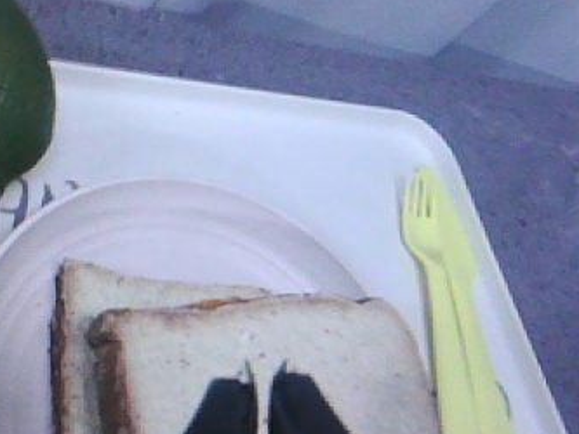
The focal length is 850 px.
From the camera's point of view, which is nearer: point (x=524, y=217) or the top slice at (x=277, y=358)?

top slice at (x=277, y=358)

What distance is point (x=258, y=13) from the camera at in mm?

511

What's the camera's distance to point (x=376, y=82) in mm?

511

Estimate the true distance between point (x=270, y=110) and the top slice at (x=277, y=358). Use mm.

175

